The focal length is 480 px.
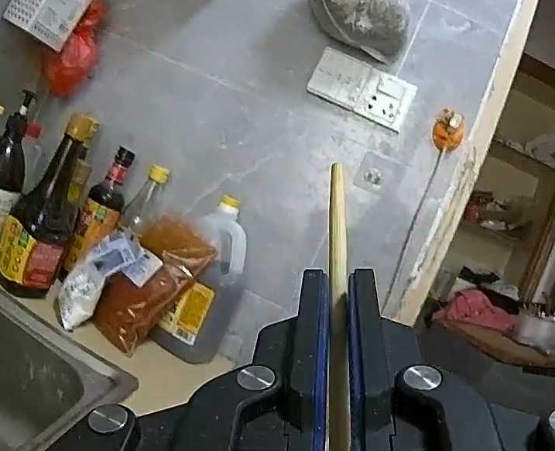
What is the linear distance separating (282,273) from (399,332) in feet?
2.241

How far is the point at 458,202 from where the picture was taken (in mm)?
767

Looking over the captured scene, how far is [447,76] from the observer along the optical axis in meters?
0.752

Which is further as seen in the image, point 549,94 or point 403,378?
point 549,94

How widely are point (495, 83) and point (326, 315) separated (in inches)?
31.02

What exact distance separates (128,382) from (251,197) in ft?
1.197

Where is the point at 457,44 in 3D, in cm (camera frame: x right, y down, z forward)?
(31.5, -31.4, 74.9)

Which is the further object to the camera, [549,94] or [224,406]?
[549,94]

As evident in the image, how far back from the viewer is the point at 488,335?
4.476 feet

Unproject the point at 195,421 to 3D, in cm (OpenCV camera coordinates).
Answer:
(-1.5, 3.4, 7.7)

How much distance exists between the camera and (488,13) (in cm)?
74.3

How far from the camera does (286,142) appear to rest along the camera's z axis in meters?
0.774

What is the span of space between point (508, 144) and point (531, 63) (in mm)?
411

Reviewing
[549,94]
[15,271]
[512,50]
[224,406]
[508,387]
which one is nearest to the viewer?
[224,406]

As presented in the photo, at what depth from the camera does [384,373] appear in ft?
0.283

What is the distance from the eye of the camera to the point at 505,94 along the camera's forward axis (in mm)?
754

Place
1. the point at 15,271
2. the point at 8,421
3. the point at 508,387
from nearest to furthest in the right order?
the point at 8,421 → the point at 15,271 → the point at 508,387

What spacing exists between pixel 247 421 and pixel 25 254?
609 millimetres

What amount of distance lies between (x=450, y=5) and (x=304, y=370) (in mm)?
837

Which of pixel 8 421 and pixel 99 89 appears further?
pixel 99 89

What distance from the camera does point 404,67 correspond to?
757mm

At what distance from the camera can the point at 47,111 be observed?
79.7 cm

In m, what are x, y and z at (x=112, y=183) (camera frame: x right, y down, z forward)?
(-0.272, -0.063, 0.749)
